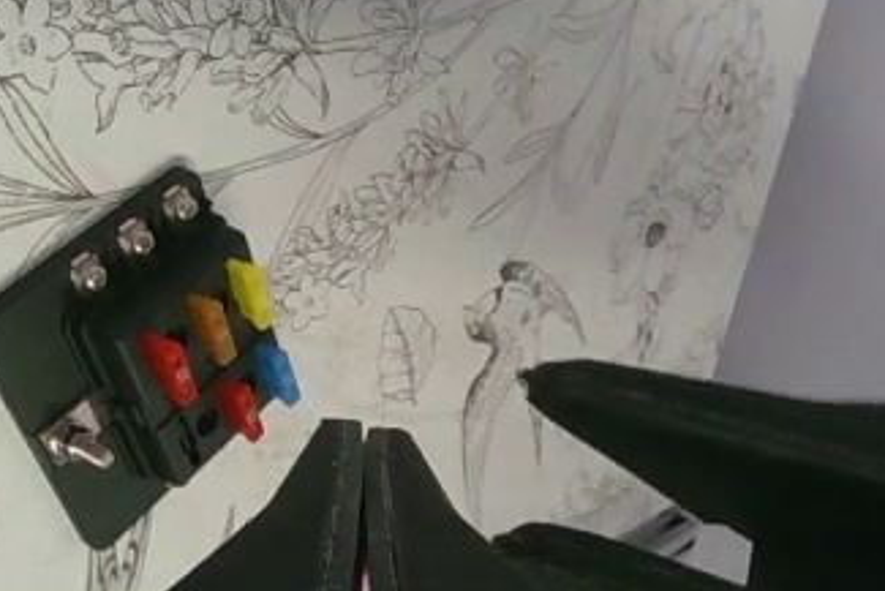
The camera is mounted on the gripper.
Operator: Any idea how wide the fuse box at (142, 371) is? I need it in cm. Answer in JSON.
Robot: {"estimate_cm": 7.2}
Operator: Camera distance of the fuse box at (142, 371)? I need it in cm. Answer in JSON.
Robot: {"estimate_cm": 26.0}
